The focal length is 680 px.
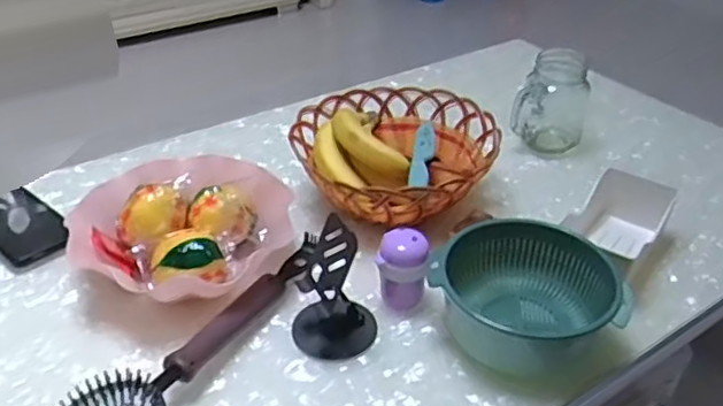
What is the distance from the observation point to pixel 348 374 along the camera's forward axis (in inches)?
24.37

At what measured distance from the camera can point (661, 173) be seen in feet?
2.90

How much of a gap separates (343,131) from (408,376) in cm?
30.1

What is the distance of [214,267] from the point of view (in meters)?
0.67

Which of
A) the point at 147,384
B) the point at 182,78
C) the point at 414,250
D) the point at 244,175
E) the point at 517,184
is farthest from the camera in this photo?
the point at 182,78

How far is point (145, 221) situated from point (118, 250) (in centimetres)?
3.9

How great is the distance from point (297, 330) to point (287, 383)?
6.2 centimetres

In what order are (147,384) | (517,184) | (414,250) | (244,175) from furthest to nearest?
1. (517,184)
2. (244,175)
3. (414,250)
4. (147,384)

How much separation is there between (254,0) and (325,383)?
7.172 ft

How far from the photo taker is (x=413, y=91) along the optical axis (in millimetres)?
893

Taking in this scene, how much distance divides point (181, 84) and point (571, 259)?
205.9 cm

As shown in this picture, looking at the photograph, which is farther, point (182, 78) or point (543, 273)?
point (182, 78)

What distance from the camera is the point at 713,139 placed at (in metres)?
0.94

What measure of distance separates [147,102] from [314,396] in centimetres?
200.3

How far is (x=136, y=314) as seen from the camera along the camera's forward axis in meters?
0.71

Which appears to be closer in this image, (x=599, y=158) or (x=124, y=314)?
(x=124, y=314)

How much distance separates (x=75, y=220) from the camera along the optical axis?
2.272 ft

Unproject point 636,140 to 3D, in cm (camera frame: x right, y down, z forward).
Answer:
(39.5, -8.9, 96.1)

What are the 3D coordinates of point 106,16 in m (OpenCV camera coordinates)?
(-0.784, -0.572, 2.114)

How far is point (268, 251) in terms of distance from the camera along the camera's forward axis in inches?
26.87

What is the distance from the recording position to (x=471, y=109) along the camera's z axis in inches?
33.89

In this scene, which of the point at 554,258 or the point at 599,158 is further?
the point at 599,158

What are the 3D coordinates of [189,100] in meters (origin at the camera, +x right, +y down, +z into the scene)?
(-0.635, -0.377, 2.522)
